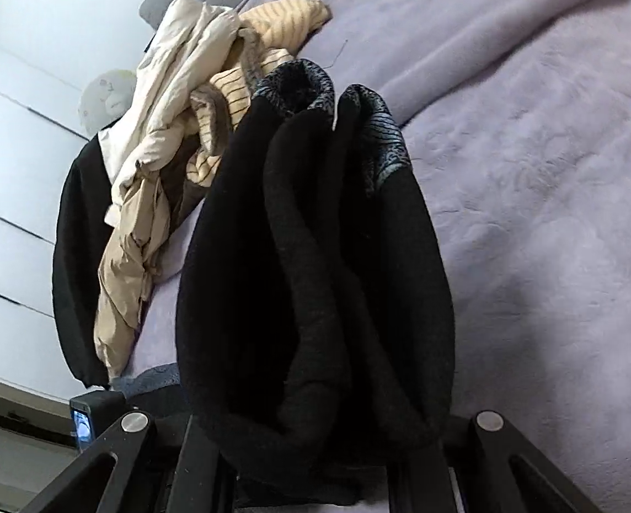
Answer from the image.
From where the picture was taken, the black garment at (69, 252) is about 54.0cm away.
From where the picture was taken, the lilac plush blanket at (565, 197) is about 17.8cm away.
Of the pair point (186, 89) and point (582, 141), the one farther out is point (186, 89).
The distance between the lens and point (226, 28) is 48.8cm.
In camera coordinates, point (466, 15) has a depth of 26.0cm.
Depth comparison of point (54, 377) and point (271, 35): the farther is point (54, 377).
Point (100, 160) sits 54.3cm from the camera.
